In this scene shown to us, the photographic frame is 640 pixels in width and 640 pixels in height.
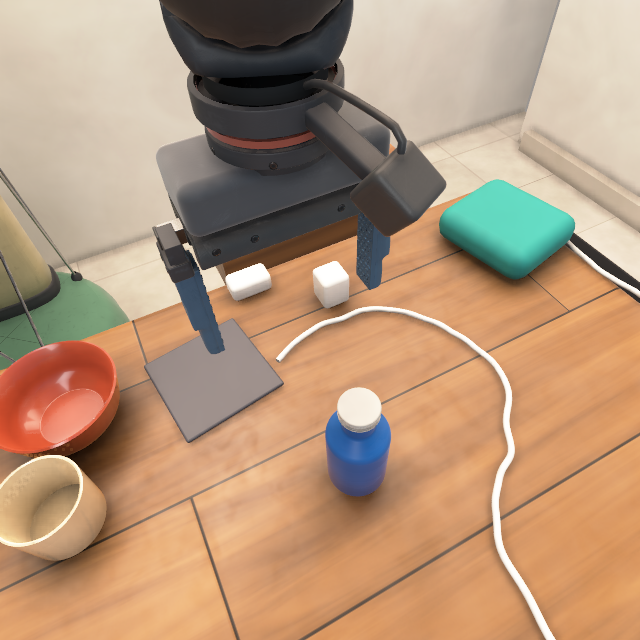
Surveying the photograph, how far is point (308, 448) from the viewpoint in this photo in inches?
17.54

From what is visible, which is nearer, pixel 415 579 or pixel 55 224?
pixel 415 579

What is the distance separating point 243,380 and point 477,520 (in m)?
0.253

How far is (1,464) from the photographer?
0.448 meters

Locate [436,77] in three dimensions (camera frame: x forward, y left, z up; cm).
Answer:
(181.8, -44.5, 92.7)

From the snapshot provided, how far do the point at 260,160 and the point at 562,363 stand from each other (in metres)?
0.413

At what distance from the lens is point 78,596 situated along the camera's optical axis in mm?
375

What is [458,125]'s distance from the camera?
204.3cm

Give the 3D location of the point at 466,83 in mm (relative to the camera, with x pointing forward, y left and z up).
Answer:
(1905, -587, 948)

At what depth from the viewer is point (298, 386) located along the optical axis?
0.488 m

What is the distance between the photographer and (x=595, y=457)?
429 millimetres

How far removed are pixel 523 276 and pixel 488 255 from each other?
4.7cm

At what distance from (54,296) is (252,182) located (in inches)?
48.17

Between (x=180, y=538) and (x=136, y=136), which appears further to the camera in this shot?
(x=136, y=136)

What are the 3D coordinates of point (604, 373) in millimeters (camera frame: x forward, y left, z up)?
(483, -289, -54)

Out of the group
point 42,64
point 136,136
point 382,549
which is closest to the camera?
point 382,549

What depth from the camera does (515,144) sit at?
2.004m

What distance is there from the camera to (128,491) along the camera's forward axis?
1.401 feet

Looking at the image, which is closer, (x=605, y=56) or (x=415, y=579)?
(x=415, y=579)

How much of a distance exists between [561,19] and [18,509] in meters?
2.031

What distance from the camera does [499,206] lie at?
0.587 meters

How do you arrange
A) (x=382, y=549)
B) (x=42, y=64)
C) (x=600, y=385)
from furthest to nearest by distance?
(x=42, y=64)
(x=600, y=385)
(x=382, y=549)

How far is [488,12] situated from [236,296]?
5.738 ft
